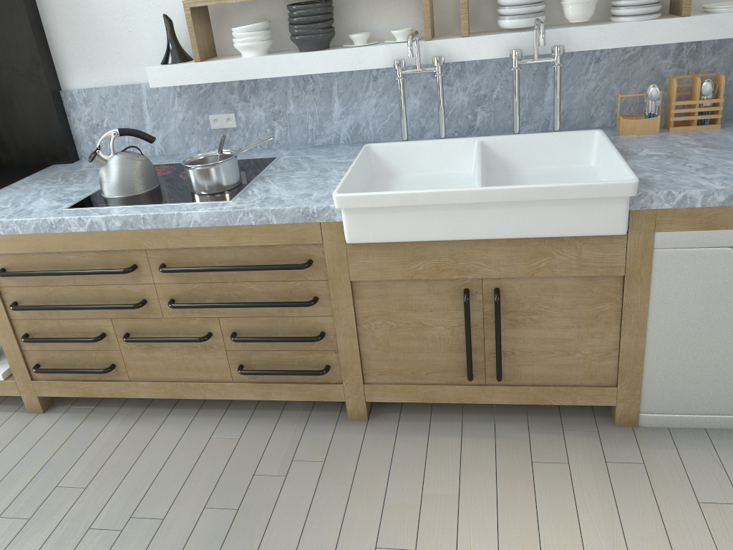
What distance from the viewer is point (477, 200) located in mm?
2143

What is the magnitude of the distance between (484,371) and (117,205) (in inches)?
63.4

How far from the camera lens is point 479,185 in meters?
2.19

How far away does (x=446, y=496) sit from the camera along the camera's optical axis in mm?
2240

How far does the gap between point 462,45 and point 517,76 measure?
0.27 m

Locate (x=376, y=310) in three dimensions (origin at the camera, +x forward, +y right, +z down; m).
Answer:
(2.45, 0.04, 0.21)

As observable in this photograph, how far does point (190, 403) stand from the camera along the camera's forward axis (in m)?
2.92

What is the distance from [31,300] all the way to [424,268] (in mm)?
1697

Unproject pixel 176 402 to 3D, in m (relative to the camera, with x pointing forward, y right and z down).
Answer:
(2.94, -0.88, 0.68)

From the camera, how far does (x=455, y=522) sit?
84.0 inches

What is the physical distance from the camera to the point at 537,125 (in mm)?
2963

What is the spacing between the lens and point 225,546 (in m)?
2.14

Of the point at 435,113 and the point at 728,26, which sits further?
the point at 435,113

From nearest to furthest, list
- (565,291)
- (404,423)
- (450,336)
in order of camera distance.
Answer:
1. (565,291)
2. (450,336)
3. (404,423)

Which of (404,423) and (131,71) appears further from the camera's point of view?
(131,71)

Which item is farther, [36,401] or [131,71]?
[131,71]

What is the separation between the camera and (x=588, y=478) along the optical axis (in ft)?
7.38

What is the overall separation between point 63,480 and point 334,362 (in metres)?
1.17

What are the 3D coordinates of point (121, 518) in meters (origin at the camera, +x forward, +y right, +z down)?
(2.31, -0.89, 0.95)

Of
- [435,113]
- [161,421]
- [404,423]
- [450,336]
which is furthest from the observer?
[435,113]

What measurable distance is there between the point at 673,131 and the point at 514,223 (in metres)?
1.05

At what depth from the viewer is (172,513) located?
2301mm

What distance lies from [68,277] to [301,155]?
116cm
